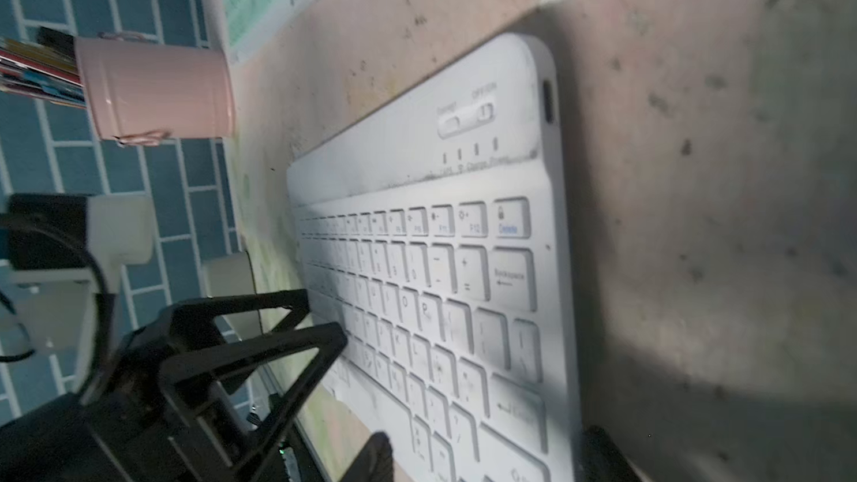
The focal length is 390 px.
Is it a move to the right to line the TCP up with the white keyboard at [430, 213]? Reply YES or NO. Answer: NO
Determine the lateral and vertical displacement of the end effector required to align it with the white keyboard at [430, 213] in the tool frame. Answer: 15 millimeters left / 36 millimeters up
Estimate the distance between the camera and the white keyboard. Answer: 122 millimeters
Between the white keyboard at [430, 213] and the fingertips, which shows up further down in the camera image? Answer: the fingertips
